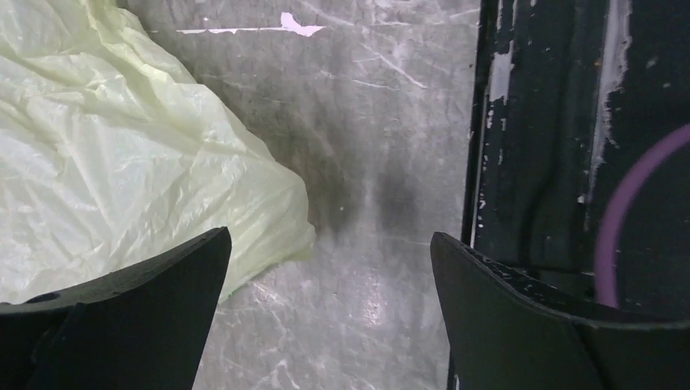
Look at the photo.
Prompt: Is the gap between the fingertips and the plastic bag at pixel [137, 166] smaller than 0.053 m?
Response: no

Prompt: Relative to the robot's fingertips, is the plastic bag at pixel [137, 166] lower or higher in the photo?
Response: higher

